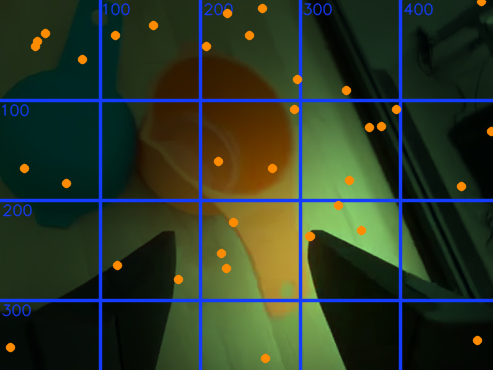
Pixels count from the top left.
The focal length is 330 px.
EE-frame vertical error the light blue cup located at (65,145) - up 2.1 cm
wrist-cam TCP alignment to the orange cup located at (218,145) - left 0.4 cm, up 0.5 cm
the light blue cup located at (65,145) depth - 15.0 cm
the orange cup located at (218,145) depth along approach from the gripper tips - 12.1 cm
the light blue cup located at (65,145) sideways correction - left 7.5 cm
